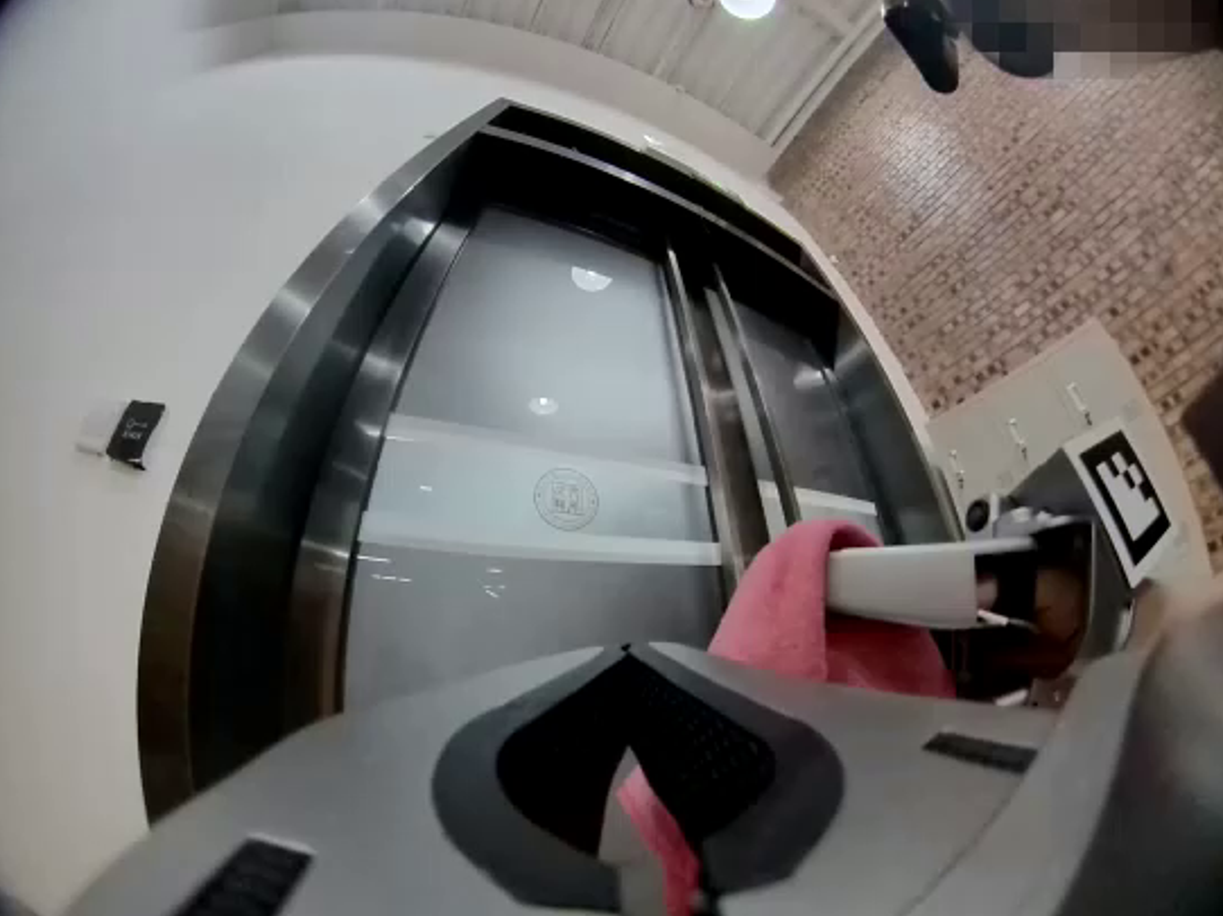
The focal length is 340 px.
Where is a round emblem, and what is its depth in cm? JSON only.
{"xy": [566, 498], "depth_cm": 66.1}
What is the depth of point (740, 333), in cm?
110.3
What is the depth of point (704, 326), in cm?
111.0
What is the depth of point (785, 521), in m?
0.839
